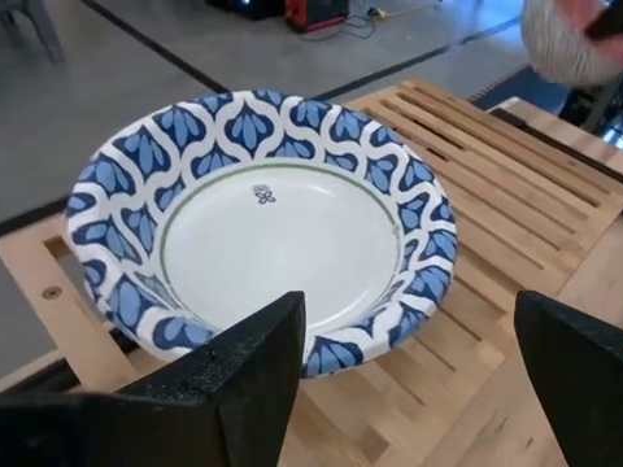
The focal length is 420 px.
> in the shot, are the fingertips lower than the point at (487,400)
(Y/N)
N
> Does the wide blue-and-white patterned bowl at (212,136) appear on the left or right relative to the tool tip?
left
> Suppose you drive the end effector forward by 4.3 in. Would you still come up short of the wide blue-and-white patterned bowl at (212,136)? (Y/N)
Y
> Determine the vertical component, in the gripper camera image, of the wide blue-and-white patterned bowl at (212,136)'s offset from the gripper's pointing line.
up 1.1 in
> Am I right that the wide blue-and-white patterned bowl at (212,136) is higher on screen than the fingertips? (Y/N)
Y
